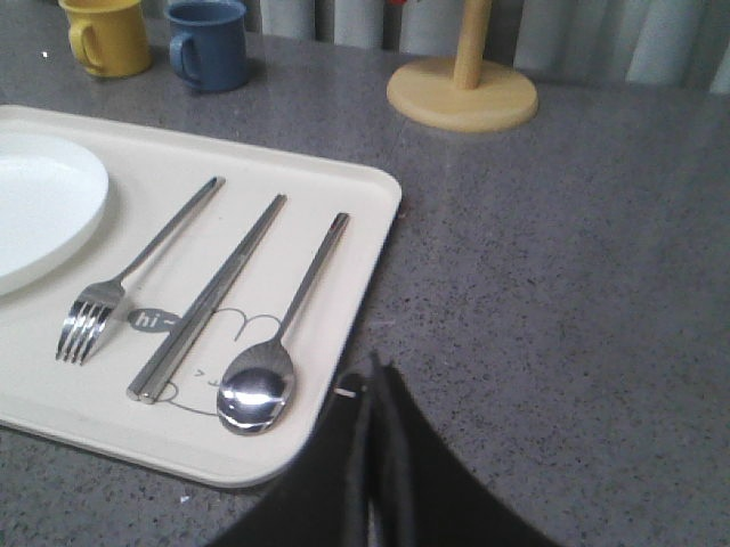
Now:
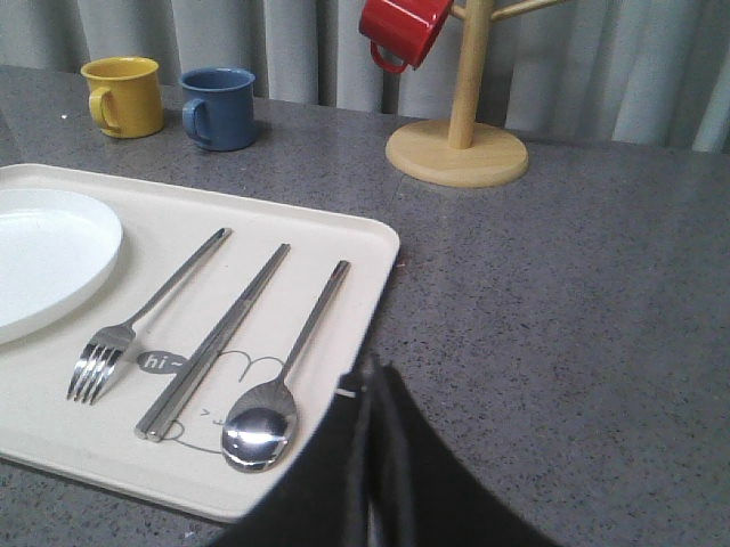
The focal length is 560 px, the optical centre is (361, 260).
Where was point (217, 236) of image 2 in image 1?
[209, 186]
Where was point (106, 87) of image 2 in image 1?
[87, 20]
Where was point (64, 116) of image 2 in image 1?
[44, 54]
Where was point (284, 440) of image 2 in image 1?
[282, 401]
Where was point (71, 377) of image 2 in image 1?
[59, 336]
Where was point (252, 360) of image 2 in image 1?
[248, 318]
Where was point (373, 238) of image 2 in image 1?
[374, 188]
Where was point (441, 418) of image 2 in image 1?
[444, 379]
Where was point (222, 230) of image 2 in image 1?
[215, 179]
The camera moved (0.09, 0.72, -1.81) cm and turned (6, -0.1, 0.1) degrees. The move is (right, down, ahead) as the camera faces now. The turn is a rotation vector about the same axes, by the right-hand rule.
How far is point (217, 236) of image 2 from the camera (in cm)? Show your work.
Same point in image 1: (209, 186)
Lens distortion: small
Corrected for the turn = (209, 186) rotated by (-6, 0.1, -0.1) degrees = (211, 245)
Disparity in y = 245 - 236 = 9 px, too small to triangulate
Depth ≈ 44.3 cm
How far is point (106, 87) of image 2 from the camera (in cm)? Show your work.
Same point in image 1: (87, 20)
Lens distortion: small
Corrected for the turn = (87, 20) rotated by (-6, 0.1, -0.1) degrees = (98, 87)
Disparity in x = 98 - 106 = -8 px, too small to triangulate
Depth ≈ 56.2 cm
